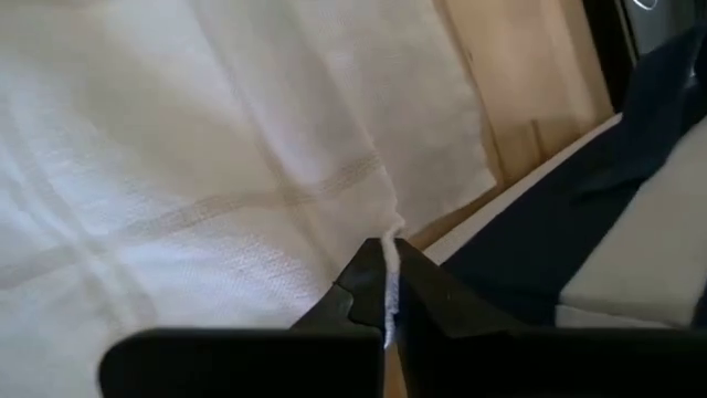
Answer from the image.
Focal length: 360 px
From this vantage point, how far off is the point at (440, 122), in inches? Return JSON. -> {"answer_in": 7.8}
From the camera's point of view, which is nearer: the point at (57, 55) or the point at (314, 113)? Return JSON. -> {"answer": "point at (57, 55)"}
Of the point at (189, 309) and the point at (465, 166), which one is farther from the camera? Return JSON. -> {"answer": "point at (465, 166)"}
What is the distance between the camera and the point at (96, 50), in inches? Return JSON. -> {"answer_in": 4.9}
